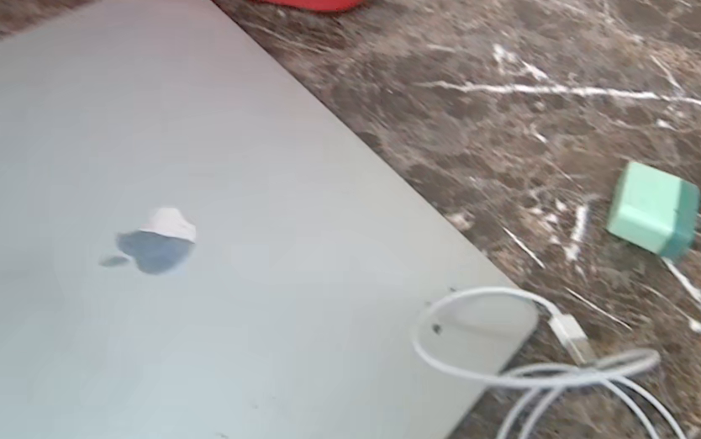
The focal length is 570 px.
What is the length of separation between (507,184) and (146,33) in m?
0.223

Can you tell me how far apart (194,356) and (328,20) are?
0.222 metres

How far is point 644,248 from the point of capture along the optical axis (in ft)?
0.979

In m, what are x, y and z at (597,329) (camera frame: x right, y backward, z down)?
(0.130, -0.281, 0.055)

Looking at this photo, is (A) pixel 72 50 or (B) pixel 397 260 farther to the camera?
(A) pixel 72 50

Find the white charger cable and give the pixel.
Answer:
(586, 371)

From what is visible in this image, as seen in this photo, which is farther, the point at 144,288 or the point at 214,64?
the point at 214,64

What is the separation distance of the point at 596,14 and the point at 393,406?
319mm

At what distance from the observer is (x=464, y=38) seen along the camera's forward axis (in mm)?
387

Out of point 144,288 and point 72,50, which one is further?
point 72,50

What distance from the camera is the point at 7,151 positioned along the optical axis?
32.2 cm

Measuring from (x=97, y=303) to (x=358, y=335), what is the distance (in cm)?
11.0

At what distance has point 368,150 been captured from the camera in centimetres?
32.3

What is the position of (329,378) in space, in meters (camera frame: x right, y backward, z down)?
(-0.006, -0.263, 0.064)

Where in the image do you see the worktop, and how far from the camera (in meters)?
(577,72), 0.374 meters

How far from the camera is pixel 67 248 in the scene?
0.296 meters

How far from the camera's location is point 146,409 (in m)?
0.261

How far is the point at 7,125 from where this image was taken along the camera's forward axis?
1.081ft

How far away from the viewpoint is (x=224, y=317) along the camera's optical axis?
0.912 ft

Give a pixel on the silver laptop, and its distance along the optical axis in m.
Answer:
[53, 248], 0.296 m
